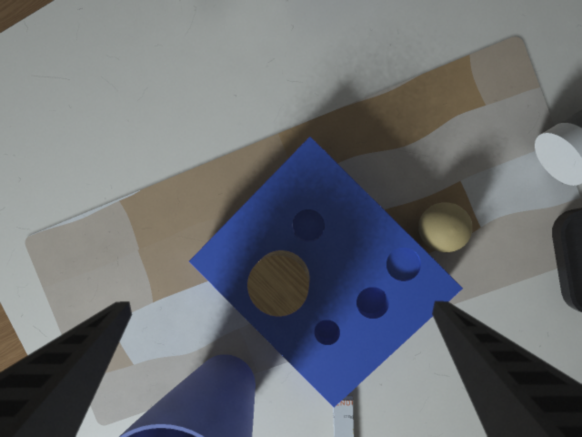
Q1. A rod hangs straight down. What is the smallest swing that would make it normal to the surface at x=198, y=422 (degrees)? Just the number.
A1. 84

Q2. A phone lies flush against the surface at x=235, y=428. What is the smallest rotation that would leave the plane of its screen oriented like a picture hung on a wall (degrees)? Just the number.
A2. 7

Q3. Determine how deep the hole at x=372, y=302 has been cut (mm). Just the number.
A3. 15

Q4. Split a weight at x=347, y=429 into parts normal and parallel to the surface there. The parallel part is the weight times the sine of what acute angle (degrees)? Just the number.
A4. 0

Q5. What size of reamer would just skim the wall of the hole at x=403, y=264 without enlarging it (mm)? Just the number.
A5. 28

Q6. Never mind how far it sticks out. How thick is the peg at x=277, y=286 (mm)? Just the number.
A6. 48

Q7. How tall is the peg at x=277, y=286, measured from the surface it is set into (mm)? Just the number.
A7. 27

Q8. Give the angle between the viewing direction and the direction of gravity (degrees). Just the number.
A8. 5

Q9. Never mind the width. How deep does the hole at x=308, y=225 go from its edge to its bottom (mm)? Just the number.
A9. 11

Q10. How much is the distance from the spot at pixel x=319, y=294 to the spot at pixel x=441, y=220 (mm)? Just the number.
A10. 117

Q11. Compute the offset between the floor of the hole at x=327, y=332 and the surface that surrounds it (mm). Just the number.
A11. 17

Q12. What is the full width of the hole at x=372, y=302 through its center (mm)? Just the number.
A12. 27

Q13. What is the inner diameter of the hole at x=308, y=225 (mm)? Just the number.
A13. 28

